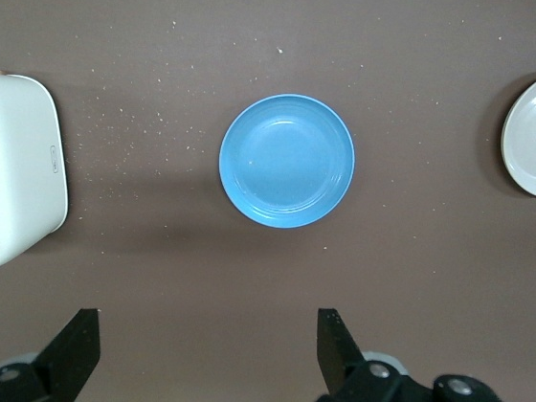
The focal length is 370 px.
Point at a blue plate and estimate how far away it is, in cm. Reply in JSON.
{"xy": [288, 155], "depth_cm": 55.4}
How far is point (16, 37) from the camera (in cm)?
51.4
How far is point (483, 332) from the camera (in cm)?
63.5
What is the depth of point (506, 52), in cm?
54.2
